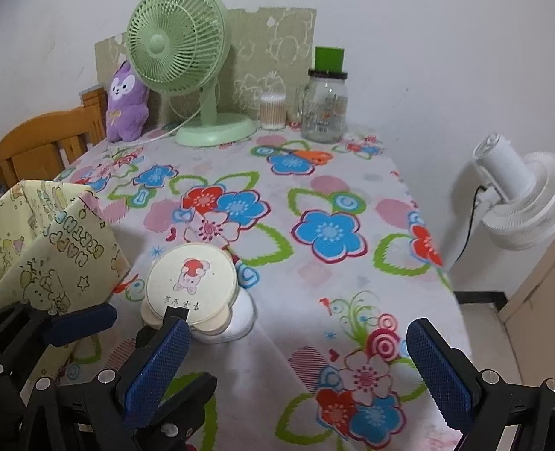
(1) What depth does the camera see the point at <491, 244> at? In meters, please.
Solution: 0.745 m.
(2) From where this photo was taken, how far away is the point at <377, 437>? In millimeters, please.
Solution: 119 mm.
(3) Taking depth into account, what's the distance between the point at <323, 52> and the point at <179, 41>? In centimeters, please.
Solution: 23.9 cm.
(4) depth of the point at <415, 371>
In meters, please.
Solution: 0.153 m.
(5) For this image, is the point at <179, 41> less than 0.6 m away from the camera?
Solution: Yes.
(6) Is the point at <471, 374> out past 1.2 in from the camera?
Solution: Yes.
